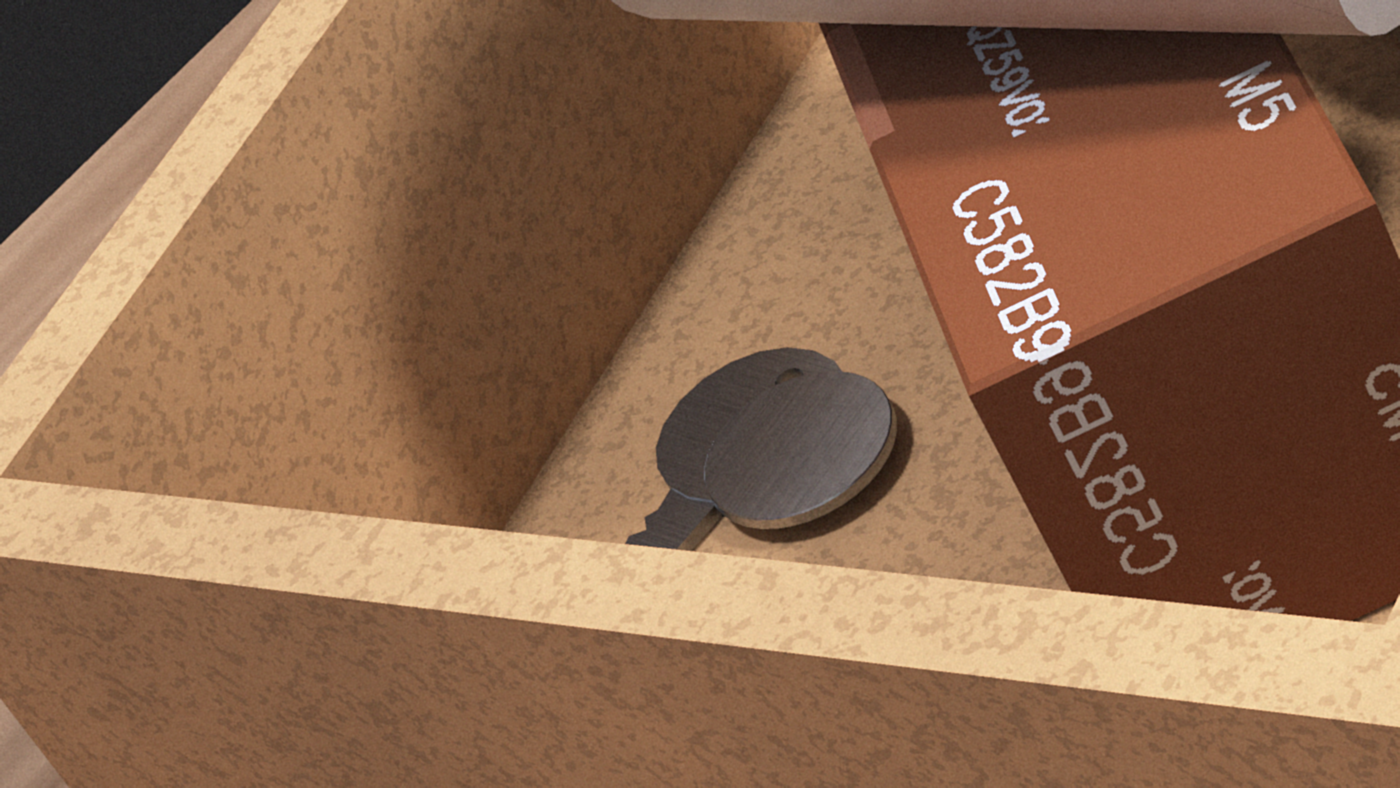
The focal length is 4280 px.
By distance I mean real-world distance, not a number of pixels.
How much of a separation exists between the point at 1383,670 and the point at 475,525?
20.1 centimetres

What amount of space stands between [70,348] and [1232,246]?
140 mm

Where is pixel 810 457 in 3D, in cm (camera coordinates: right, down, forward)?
(1.4, 0.8, 54.1)

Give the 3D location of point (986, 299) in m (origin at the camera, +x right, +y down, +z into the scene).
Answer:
(0.031, -0.010, 0.468)

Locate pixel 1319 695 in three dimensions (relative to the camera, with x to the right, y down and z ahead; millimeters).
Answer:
(55, 27, 382)

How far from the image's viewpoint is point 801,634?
0.416m

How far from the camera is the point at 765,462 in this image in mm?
544

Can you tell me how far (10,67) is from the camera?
8.158 ft

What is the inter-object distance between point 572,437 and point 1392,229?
113mm

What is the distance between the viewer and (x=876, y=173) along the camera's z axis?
58.6 centimetres

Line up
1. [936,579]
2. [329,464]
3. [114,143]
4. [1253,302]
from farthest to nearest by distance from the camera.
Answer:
1. [114,143]
2. [329,464]
3. [1253,302]
4. [936,579]

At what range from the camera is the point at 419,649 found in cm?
45.0

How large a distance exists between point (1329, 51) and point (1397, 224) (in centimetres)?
3.9

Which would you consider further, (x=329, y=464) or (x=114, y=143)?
(x=114, y=143)

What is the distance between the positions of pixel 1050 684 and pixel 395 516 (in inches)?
6.56

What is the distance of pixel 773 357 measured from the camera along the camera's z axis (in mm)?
562

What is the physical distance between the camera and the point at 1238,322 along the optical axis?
1.508ft

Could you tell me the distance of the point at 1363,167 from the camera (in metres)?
0.545

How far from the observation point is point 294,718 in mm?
476

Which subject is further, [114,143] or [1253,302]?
[114,143]

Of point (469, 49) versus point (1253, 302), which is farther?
point (469, 49)

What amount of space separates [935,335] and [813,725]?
0.140m

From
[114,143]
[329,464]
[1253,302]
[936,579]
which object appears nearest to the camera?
[936,579]
